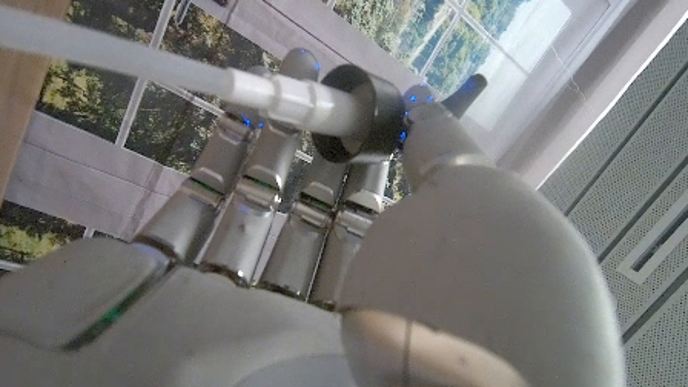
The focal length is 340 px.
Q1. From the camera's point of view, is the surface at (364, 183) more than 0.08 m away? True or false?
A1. true

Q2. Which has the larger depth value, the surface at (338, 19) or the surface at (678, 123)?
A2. surface at (678, 123)

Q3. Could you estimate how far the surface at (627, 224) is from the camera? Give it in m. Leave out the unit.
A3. 1.203

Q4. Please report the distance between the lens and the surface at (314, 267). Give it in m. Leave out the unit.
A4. 0.123

